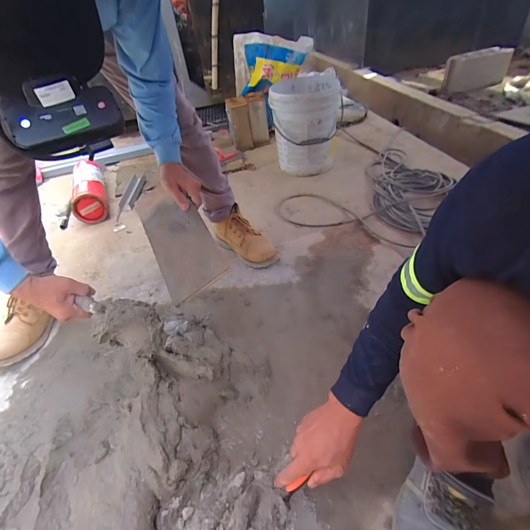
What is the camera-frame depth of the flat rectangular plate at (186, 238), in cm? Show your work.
Opposite edges: (152, 189), (202, 289)
True size across the view ≈ 24.4 cm
Size in the image = sqrt((202 - 152)^2 + (289 - 189)^2) = 112 px
Focal length ≈ 310 px
Distance = focal length * true size / size in the image = 310 * 24.4 / 112 = 67.5 cm
